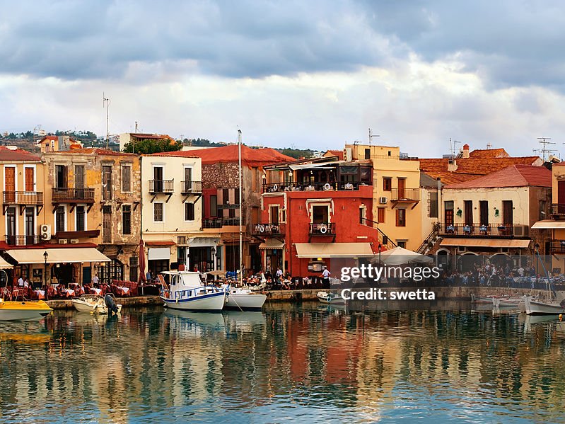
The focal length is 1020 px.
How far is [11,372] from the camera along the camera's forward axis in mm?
39398

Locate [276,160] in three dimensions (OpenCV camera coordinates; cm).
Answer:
(-42, -378, 7476)

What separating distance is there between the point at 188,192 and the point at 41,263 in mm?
11701

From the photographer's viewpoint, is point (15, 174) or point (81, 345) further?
point (15, 174)

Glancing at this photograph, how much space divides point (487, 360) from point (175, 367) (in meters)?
13.0

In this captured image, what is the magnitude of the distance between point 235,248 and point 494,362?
3104 cm

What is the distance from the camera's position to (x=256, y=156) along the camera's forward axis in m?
74.0

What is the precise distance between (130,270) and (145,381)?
28293 mm

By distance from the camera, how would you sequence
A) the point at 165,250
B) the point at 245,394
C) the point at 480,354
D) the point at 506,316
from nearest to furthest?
the point at 245,394 → the point at 480,354 → the point at 506,316 → the point at 165,250

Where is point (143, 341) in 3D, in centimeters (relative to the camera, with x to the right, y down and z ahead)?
(-646, 603, 4737)

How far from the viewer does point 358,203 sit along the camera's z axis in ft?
223

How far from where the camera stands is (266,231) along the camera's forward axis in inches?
2684

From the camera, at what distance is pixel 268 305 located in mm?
61278

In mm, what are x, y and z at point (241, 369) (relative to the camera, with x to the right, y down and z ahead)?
(-1638, 6298, 40692)

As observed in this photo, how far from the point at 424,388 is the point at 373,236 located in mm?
31626

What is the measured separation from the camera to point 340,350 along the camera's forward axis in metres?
45.2

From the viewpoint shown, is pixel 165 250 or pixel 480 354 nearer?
pixel 480 354

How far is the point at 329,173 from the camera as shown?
69.2 metres

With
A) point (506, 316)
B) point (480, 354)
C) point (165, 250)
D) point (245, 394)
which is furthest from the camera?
point (165, 250)

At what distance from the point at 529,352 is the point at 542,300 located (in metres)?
12.8

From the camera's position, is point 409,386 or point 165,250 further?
point 165,250

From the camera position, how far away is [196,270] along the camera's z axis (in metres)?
67.9

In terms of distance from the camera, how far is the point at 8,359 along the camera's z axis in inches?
1654
